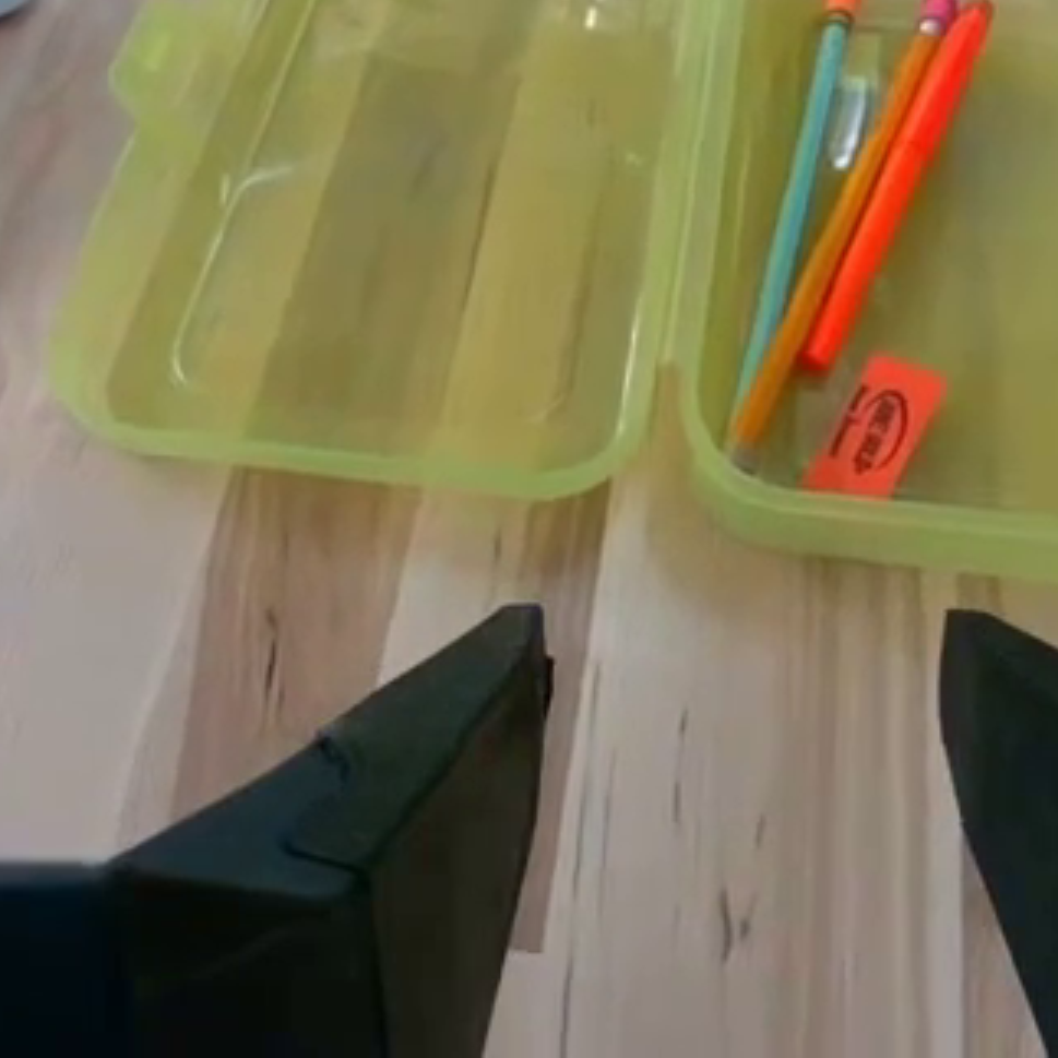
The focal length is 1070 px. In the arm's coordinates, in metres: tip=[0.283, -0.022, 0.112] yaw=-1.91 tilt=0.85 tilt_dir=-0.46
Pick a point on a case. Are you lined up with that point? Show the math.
Case: at (1020, 371)
Going straight down, the gripper lands at: (635, 856)
Gap right in the picture: about 0.104 m
Gap up in the picture: about 0.127 m
Picture right, in the arm's axes = (cos(yaw), sin(yaw)) = (cos(-1.91), sin(-1.91)) = (-0.333, -0.943)
Picture up, in the arm's axes = (-sin(yaw), cos(yaw)) = (0.943, -0.333)
Move = gap right * picture right + gap up * picture up = 0.104 * (-0.333, -0.943) + 0.127 * (0.943, -0.333) = (0.085, -0.140) m
Goal = tip + move = (0.283, -0.022) + (0.085, -0.140) = (0.368, -0.162) m
Distance to move = sqrt(0.085^2 + (-0.140)^2) = 0.164 m
Lined up (within 0.02 m)? 0.164 >= 0.02, so no
